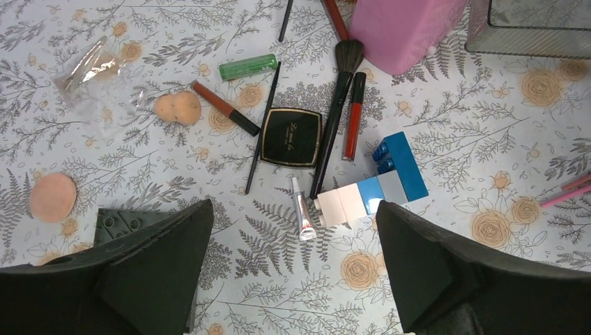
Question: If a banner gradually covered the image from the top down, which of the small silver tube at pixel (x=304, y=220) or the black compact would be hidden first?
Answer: The black compact.

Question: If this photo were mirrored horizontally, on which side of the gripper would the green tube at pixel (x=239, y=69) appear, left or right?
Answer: Right.

